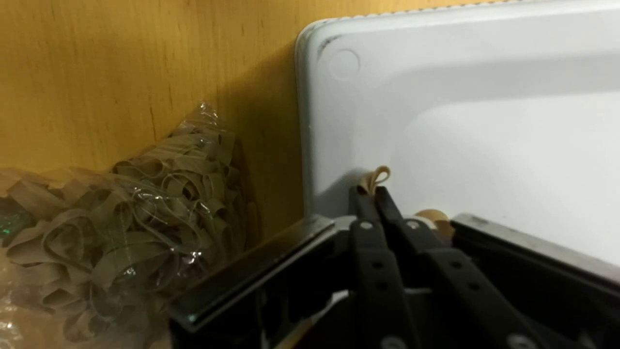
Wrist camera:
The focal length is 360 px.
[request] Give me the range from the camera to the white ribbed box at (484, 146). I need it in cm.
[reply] Approx. 18 cm
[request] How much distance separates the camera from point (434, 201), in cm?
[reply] Approx. 19 cm
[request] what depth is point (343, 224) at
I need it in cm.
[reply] Approx. 13 cm
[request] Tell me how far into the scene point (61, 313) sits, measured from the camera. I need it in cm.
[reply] Approx. 23 cm
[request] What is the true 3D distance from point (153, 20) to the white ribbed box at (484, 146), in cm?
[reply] Approx. 29 cm
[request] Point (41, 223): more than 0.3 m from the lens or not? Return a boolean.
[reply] False
